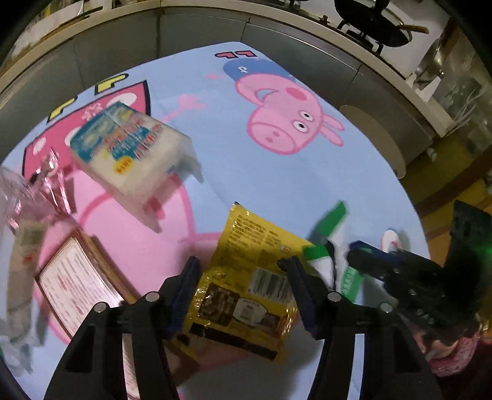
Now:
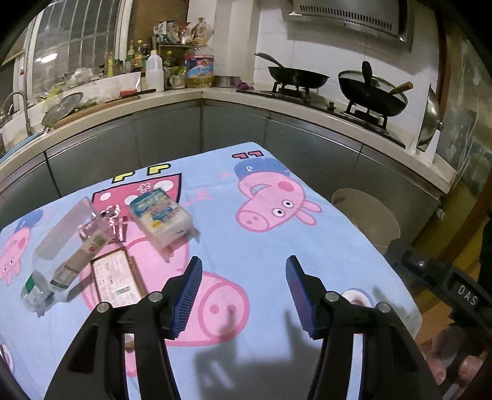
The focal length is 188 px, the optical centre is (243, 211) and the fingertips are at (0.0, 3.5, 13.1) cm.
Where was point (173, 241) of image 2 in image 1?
[158, 188]
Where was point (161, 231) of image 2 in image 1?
[138, 177]
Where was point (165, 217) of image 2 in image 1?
[138, 148]
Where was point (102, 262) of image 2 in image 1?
[51, 276]
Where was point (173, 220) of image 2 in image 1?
[155, 151]
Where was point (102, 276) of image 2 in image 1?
[62, 304]
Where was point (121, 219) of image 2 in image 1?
[61, 174]
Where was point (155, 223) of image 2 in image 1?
[121, 165]
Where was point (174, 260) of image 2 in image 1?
[168, 225]
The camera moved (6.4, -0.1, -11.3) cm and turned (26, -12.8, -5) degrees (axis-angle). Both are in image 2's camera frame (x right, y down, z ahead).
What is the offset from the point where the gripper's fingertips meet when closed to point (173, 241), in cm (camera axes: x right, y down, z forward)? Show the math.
In image 1: (158, 188)
Lens distortion: small
With the camera's turn undone = (158, 188) rotated by (-26, 12.8, 5) degrees = (201, 269)
Disparity in x = 201 − 173 = 28 px
Pixels from centre = 201 − 243 = -42 px
Depth = (focal length × move right − pixels from centre × move ahead) / disparity = (188 × 6.4 − (-42) × (-11.3)) / 28 = (1203.2 − 474.6) / 28 = 728.6 / 28 = 26.0 cm
Right of the camera ≈ -10.2 cm
Down from the camera ≈ 4.4 cm
Offset = (right, down, depth) − fingertips = (-10.2, 4.4, 26.0) − (0.0, 3.5, 13.1) = (-10.2, 0.9, 12.9) cm
Would closing now pinch that exact spot? no
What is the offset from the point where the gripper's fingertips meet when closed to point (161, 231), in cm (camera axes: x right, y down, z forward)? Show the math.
In image 1: (138, 177)
Lens distortion: too large to triangulate
Depth by eye ≈ 22.8 cm
Right of the camera ≈ -10.6 cm
Down from the camera ≈ 2.6 cm
Offset = (right, down, depth) − fingertips = (-10.6, 2.6, 22.8) − (0.0, 3.5, 13.1) = (-10.6, -0.9, 9.7) cm
Would closing now pinch that exact spot? no
